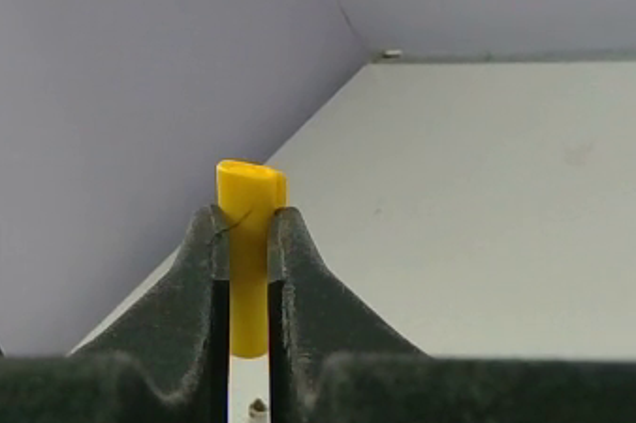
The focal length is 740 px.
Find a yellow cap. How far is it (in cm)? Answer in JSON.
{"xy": [251, 190], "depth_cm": 14.2}
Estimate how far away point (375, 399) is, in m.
0.034
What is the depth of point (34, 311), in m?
0.771
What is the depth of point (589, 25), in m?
0.674
